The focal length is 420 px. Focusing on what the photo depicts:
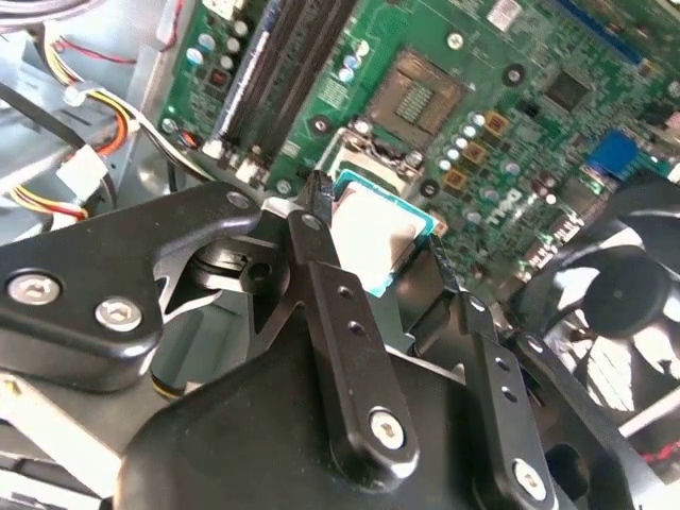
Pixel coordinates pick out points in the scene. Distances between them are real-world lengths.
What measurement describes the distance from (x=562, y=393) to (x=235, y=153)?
0.19 m

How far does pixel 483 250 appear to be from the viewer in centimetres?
27.4

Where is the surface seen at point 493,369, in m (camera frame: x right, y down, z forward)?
(0.034, 0.026, 0.093)

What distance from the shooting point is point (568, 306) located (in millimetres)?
209

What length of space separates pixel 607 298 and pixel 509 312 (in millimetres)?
84

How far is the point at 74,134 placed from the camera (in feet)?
0.58

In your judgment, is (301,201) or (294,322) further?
(301,201)

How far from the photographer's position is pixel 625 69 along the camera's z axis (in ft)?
0.71

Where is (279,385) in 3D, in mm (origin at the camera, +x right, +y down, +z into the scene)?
(-10, 22, 70)

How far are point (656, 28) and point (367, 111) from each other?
12.7 cm

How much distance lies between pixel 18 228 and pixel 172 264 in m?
0.16

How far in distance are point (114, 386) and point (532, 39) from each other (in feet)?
0.77

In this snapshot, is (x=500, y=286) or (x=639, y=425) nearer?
(x=639, y=425)

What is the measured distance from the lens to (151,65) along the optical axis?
0.23m

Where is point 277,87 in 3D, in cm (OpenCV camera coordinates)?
(-3.2, -8.7, 22.2)

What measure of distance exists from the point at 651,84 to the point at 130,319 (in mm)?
271

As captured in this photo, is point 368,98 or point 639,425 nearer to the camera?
point 639,425

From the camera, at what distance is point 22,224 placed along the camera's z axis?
0.20 m

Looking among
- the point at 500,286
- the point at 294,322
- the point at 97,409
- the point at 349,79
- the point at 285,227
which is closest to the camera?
the point at 97,409

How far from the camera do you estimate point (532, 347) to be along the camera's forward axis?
12.1 centimetres

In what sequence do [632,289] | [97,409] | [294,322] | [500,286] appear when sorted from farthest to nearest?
[500,286], [632,289], [294,322], [97,409]

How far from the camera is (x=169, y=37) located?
0.22 meters

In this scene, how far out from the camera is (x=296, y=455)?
61 mm
